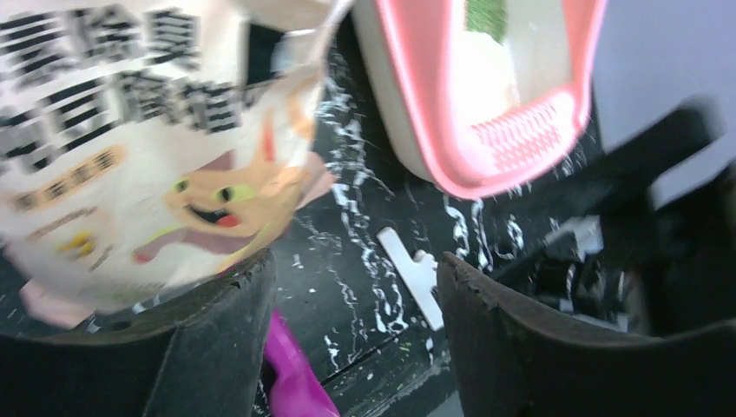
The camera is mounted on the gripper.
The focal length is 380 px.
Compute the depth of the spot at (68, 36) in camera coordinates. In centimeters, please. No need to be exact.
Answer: About 14 centimetres
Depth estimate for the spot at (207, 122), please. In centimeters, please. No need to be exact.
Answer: About 17 centimetres
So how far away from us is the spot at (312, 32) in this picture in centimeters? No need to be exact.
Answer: About 17 centimetres
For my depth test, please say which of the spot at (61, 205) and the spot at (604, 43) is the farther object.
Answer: The spot at (604, 43)
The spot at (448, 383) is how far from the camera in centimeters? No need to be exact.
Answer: About 49 centimetres
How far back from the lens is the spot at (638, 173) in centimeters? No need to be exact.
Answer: About 19 centimetres
